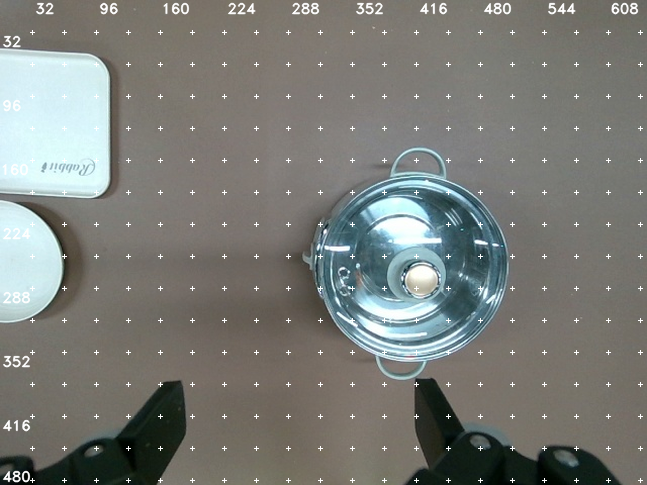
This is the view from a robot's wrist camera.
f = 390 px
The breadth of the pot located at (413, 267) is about 23.8 centimetres.
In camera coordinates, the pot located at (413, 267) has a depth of 45.0 centimetres.
